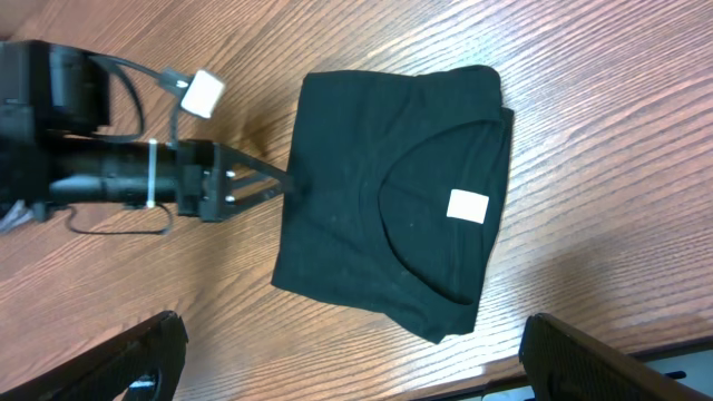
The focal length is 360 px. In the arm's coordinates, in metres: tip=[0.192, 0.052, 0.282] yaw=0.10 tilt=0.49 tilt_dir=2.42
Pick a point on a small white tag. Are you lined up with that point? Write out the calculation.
Small white tag: at (469, 202)
Where the gripper would land: (450, 215)
Offset right in the picture ~ 0.016 m
Offset up in the picture ~ 0.013 m
Picture right, in the arm's axes = (cos(yaw), sin(yaw)) = (cos(0.10), sin(0.10)) = (0.995, 0.100)
Picture up, in the arm's axes = (-sin(yaw), cos(yaw)) = (-0.100, 0.995)
Move = offset right * picture right + offset up * picture up = 0.016 * (0.995, 0.100) + 0.013 * (-0.100, 0.995) = (0.015, 0.015) m
Goal = tip + move = (0.192, 0.052) + (0.015, 0.015) = (0.207, 0.067) m
Distance to move = sqrt(0.015**2 + 0.015**2) = 0.021 m
Lined up (within 0.02 m)? 0.021 >= 0.02, so no
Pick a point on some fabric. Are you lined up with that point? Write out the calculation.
Fabric: at (402, 138)
Where the gripper would land: (450, 215)
Offset right in the picture ~ -0.047 m
Offset up in the picture ~ 0.074 m
Picture right, in the arm's axes = (cos(yaw), sin(yaw)) = (cos(0.10), sin(0.10)) = (0.995, 0.100)
Picture up, in the arm's axes = (-sin(yaw), cos(yaw)) = (-0.100, 0.995)
Move = offset right * picture right + offset up * picture up = -0.047 * (0.995, 0.100) + 0.074 * (-0.100, 0.995) = (-0.054, 0.069) m
Goal = tip + move = (0.192, 0.052) + (-0.054, 0.069) = (0.138, 0.121) m
Distance to move = sqrt((-0.054)**2 + 0.069**2) = 0.088 m
Lined up (within 0.02 m)? 0.088 >= 0.02, so no
